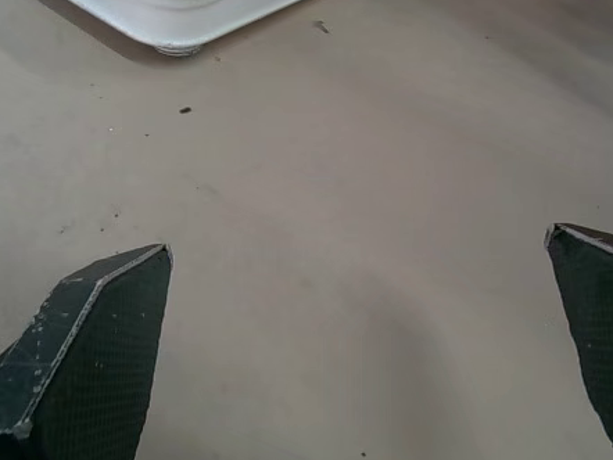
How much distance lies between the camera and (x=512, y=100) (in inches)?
8.45

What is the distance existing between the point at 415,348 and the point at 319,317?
0.081 ft

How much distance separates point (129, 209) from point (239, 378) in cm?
5.4

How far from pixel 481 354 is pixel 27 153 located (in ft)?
0.428

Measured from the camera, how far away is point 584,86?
0.771 feet

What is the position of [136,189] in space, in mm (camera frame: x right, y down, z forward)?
(-46, -11, 148)

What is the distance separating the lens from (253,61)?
19.5 centimetres

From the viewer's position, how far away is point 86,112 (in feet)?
0.532

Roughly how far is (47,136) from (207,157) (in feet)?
0.146

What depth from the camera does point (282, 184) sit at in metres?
0.159

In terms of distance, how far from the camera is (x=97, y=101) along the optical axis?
0.545ft

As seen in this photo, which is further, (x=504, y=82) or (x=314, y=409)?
(x=504, y=82)

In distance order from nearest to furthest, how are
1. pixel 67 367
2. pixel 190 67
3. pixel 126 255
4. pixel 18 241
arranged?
pixel 67 367 < pixel 126 255 < pixel 18 241 < pixel 190 67

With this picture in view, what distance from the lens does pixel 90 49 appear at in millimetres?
181

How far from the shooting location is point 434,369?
131 millimetres

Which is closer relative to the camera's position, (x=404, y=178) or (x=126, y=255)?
(x=126, y=255)

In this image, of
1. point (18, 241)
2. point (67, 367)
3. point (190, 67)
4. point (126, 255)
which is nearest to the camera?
point (67, 367)

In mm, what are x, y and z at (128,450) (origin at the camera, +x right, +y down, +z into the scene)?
(-25, 31, 77)

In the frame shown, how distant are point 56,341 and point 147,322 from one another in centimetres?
2.4

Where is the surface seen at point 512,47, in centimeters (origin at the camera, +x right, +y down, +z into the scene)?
(9.3, -8.3, 24.5)

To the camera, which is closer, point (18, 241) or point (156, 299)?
point (156, 299)

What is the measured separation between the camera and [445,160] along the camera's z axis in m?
0.182

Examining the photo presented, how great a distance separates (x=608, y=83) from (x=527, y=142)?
78mm
